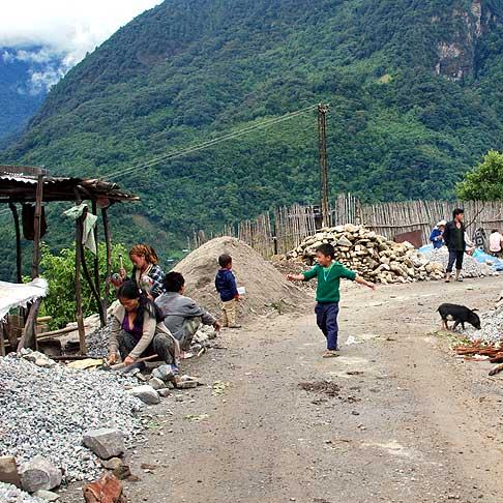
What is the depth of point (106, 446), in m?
6.05
